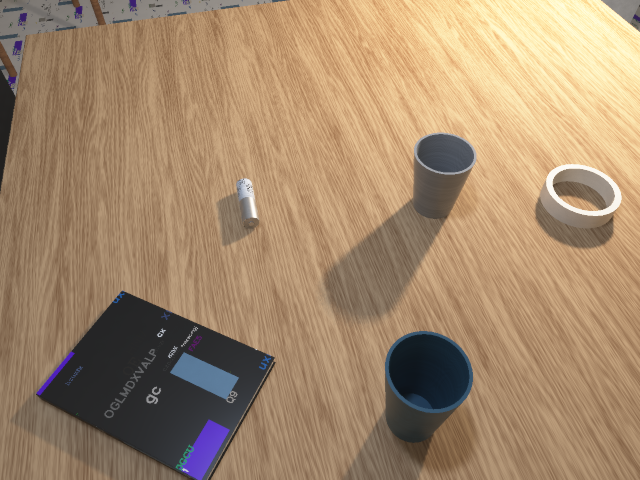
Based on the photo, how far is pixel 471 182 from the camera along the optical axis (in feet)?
2.310

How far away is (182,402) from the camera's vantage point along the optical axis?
501 millimetres

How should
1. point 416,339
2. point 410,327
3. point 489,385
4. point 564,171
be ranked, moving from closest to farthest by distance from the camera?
point 416,339, point 489,385, point 410,327, point 564,171

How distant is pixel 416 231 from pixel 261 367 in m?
0.261

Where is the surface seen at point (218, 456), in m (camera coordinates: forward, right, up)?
(0.470, -0.092, -0.196)

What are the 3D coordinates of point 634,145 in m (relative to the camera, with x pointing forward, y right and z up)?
(0.750, 0.455, 0.137)

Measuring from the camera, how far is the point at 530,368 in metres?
0.536

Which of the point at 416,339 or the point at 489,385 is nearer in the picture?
the point at 416,339

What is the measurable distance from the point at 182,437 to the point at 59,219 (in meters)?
0.347

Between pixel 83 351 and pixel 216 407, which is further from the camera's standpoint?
pixel 83 351

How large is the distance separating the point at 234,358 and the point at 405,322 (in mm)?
188

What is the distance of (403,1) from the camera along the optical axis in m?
1.014

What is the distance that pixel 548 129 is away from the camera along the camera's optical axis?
773 millimetres

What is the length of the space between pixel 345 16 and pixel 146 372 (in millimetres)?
754

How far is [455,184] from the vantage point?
0.606 metres

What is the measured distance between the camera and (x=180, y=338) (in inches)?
21.42

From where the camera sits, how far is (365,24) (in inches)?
37.84
